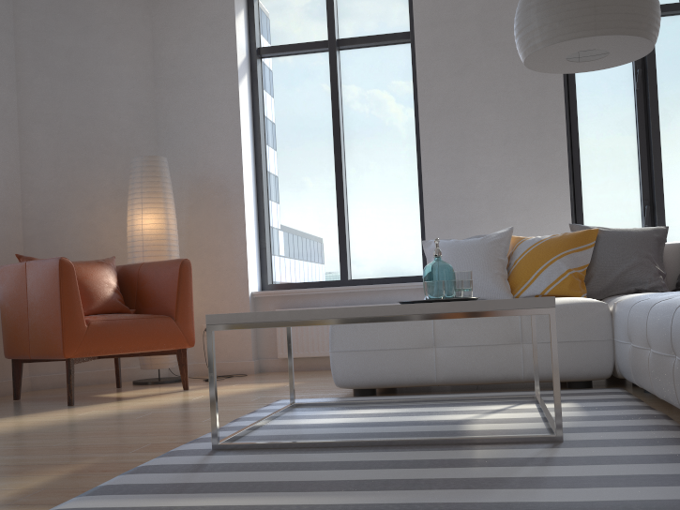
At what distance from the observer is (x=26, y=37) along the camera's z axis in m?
5.76

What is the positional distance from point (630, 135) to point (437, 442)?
4.28m

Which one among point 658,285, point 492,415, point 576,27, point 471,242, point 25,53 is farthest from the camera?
point 25,53

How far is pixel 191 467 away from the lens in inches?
92.3

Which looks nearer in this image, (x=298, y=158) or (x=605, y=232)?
(x=605, y=232)

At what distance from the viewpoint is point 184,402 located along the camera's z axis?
14.0ft

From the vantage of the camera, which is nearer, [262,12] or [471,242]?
[471,242]

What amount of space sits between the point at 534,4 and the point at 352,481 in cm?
225

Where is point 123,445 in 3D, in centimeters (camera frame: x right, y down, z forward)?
(-76, 67, 291)

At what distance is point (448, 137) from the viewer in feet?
19.2

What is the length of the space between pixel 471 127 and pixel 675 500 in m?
4.39

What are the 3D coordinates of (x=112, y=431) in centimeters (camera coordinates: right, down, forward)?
(-91, 70, 329)

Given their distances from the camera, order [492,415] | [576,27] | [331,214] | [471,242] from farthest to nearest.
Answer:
[331,214] → [471,242] → [576,27] → [492,415]

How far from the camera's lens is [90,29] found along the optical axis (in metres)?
6.02

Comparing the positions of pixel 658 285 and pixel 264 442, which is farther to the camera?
pixel 658 285

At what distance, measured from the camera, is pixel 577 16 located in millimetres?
3309

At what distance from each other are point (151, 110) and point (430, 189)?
216 centimetres

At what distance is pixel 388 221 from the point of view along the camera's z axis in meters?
6.38

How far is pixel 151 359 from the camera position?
5.59m

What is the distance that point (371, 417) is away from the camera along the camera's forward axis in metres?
3.21

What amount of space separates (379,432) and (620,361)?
1.40 m

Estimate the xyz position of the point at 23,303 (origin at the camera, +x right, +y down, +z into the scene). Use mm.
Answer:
(-1776, 273, 4679)

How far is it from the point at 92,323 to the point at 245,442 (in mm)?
2033
